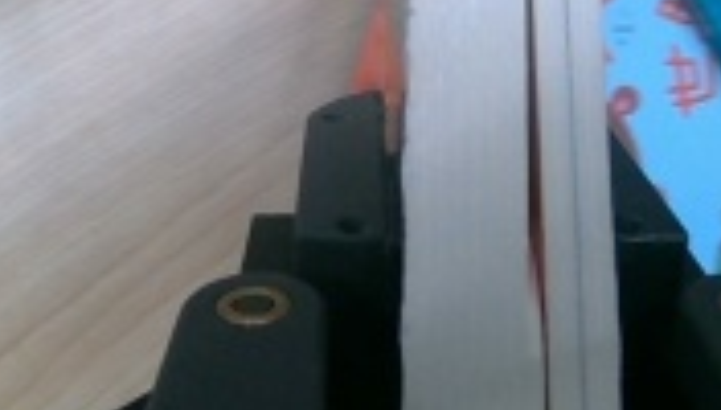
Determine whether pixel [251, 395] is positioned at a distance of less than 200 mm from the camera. Yes.
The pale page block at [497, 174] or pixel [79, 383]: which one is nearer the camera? The pale page block at [497, 174].
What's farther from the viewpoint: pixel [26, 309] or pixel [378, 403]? Pixel [26, 309].
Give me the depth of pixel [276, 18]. 238 mm.
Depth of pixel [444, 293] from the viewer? 74 mm.
